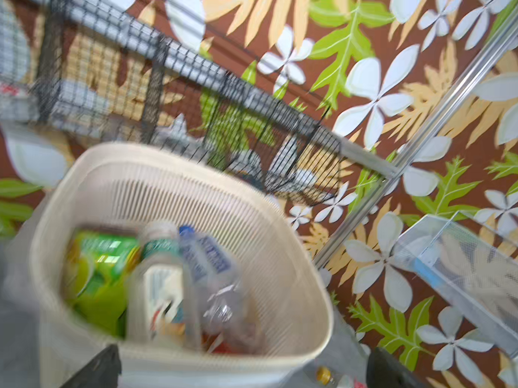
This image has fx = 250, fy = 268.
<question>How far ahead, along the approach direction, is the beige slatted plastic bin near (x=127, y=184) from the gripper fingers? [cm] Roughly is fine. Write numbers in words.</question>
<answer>Twenty-four centimetres.</answer>
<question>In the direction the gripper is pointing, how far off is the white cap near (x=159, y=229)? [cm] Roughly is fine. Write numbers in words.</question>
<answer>Eighteen centimetres.</answer>
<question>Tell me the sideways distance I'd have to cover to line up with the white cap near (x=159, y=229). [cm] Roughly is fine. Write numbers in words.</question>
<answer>Nine centimetres to the left.</answer>
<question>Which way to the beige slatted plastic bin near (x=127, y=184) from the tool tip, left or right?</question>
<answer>Left.</answer>
